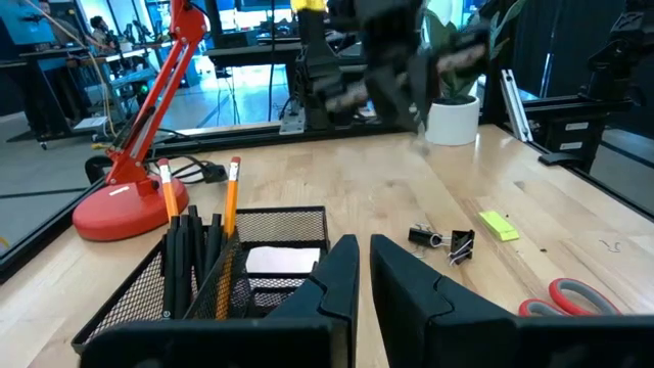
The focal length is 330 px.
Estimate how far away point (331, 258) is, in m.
0.09
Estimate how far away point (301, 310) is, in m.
0.06
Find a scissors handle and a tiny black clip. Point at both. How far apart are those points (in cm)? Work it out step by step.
Scissors handle: pixel (562, 284), depth ≈ 28.0 cm
Tiny black clip: pixel (462, 244), depth ≈ 31.8 cm
Difference in the image plane ≈ 7.6 cm
Depth difference = 31.8 - 28.0 = 3.8 cm
Total distance = √(difference in the image plane² + depth difference²) = √(7.6² + 3.8²) = 8.5 cm
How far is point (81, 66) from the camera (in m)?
3.33
